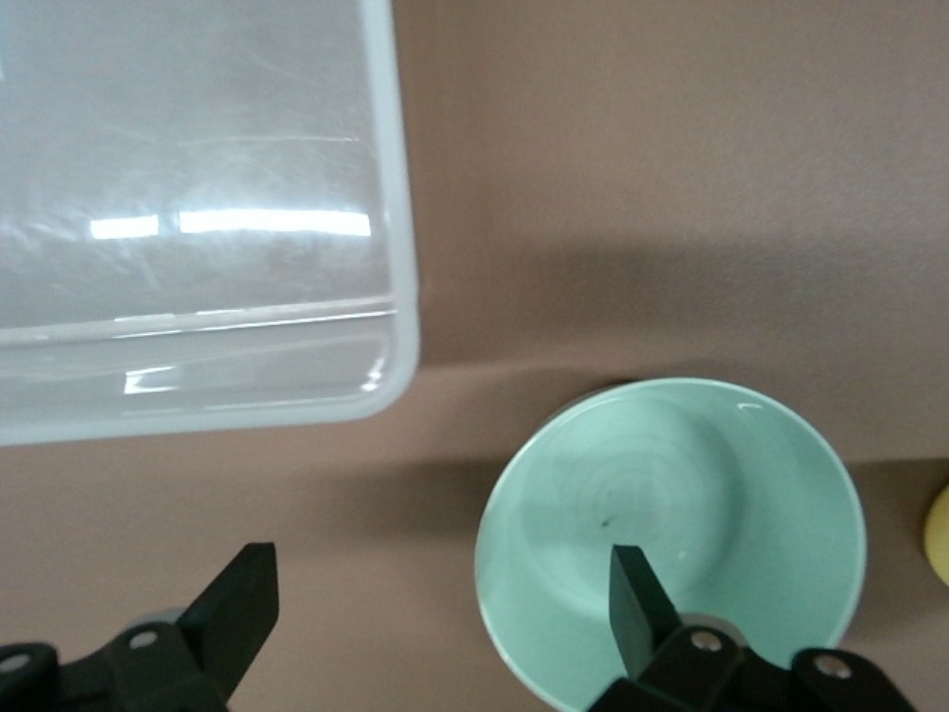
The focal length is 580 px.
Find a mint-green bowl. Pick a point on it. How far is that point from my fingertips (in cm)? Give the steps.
Where the fingertips would meet: pixel (443, 579), depth ≈ 16.4 cm
Mint-green bowl: pixel (697, 470), depth ≈ 21.9 cm
Forward = object depth - fingertip depth = 21.9 - 16.4 = 5.5 cm
Right of the fingertips ≈ 9.4 cm
Down from the fingertips ≈ -2.1 cm
Distance = √(forward² + right² + down²) = √(5.5² + 9.4² + (-2.1)²) = 11.1 cm
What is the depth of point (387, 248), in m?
0.21
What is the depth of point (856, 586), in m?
0.18
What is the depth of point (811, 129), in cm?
20.0
